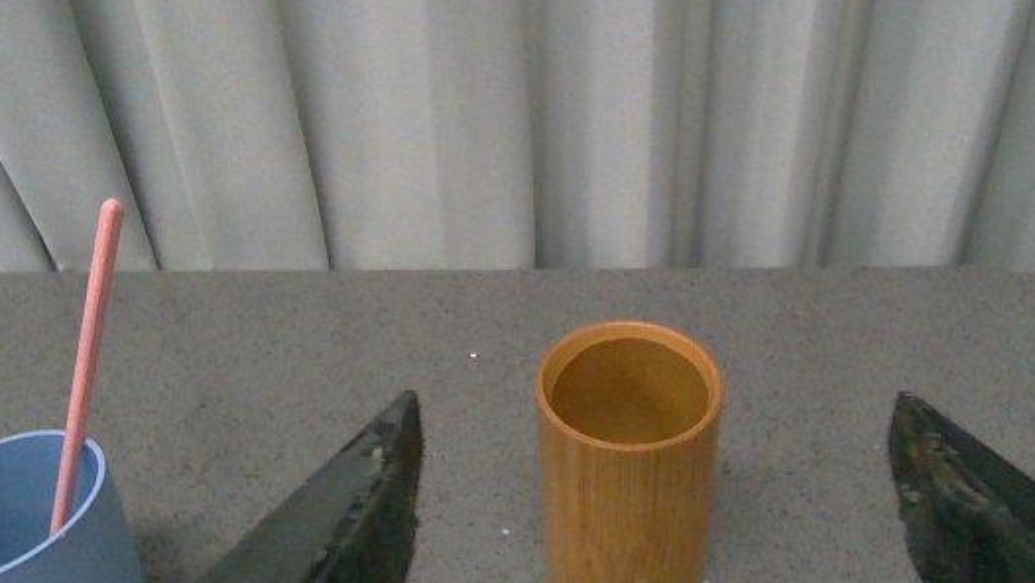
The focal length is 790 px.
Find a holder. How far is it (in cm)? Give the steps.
Pixel: (628, 475)
Edge pixels: (542, 480), (715, 480)
Span in pixels = 715 - 542 = 173 px
Physical span ≈ 7.4 cm
Depth = focal length * physical span / span in pixels = 790 * 7.4 / 173 = 33.8 cm
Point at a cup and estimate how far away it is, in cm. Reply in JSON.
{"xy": [38, 562], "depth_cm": 29.1}
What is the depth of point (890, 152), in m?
0.63
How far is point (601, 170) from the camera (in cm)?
62.3
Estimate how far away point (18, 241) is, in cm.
62.1
